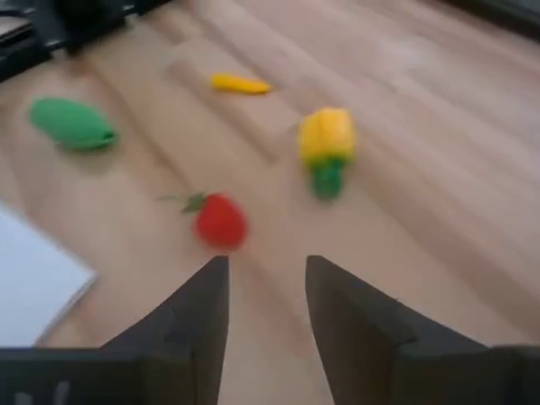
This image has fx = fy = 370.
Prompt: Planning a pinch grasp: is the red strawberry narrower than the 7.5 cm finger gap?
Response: yes

